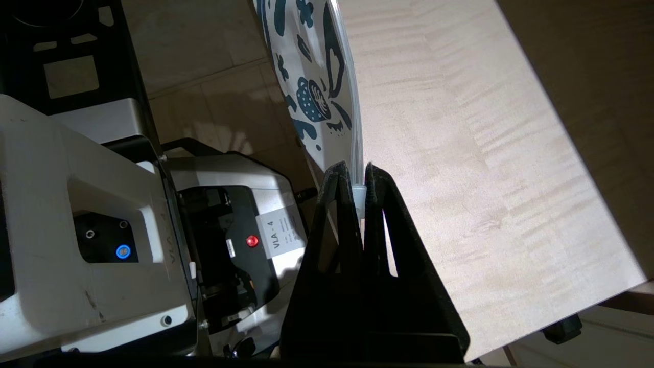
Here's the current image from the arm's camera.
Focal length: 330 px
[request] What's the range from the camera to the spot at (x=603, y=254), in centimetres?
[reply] approx. 26.4 cm
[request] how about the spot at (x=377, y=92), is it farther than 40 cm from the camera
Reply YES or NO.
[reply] NO
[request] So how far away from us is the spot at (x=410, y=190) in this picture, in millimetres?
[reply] approx. 267 mm
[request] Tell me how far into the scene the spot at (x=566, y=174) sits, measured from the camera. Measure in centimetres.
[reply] approx. 27.7 cm
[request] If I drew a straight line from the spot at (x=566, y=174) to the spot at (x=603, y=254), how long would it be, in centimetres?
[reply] approx. 7.1 cm
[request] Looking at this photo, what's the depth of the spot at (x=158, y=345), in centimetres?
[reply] approx. 36.1 cm
